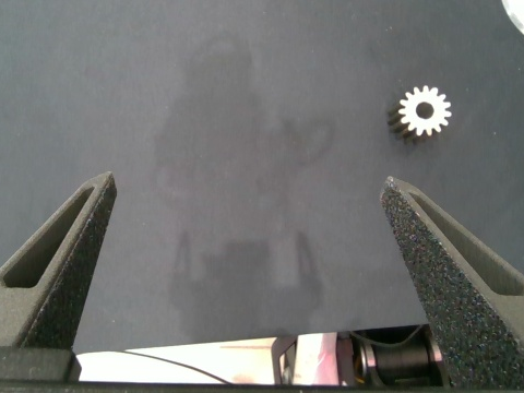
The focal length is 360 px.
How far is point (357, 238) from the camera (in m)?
0.31
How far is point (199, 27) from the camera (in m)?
0.34
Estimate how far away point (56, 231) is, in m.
0.09
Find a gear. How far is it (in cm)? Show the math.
Pixel: (419, 115)
Opposite edges: (402, 99), (440, 131)
Apparent size = √((440 - 402)² + (131 - 99)²) = 50 px
Physical size ≈ 4.0 cm
Distance = focal length · physical size / apparent size = 360 · 4.0 / 50 = 28.8 cm
